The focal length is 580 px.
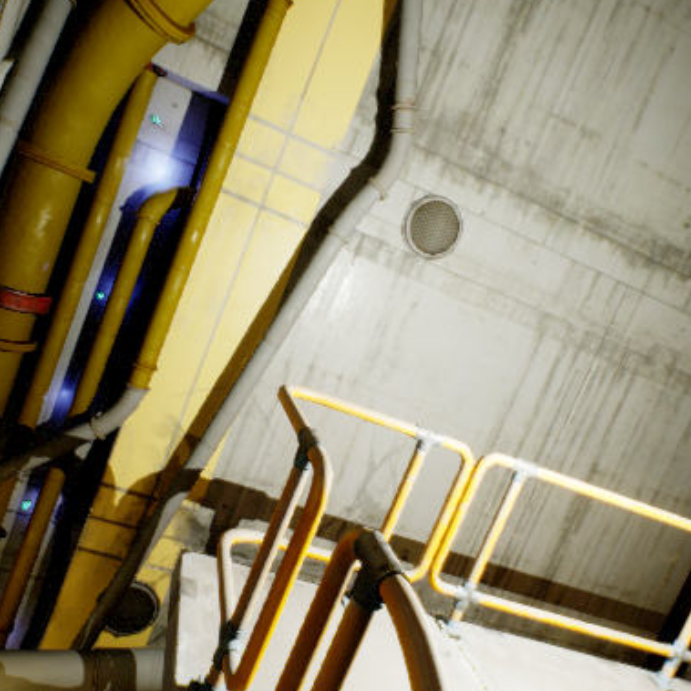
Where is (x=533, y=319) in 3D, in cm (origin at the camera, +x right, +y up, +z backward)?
(263, 35, -844)

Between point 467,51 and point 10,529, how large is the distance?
8681 mm

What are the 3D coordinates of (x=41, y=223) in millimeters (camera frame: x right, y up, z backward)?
(-3472, 1384, -6447)

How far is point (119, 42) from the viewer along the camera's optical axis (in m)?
6.04

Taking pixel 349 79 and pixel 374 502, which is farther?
pixel 374 502

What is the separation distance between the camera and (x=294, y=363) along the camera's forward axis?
7703 millimetres

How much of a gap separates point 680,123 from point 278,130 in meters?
5.64

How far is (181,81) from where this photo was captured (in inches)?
275

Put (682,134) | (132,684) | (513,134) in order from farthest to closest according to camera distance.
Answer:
(682,134)
(513,134)
(132,684)

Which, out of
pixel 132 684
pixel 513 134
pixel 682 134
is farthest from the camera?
pixel 682 134

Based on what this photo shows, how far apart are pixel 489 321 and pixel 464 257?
3.22 ft

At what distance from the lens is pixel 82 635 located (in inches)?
285

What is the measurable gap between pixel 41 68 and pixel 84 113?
0.63 m

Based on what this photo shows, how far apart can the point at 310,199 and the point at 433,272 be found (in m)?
1.91

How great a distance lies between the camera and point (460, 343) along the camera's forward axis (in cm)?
824

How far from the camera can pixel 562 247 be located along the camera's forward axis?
834cm

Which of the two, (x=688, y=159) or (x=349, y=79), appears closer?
(x=349, y=79)

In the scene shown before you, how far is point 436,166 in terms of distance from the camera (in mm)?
7697

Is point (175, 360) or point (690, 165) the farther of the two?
point (690, 165)

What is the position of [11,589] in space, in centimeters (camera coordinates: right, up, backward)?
(-439, -321, -735)

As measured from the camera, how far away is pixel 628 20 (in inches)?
314

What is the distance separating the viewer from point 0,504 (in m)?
7.14

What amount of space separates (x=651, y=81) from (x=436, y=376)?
493cm
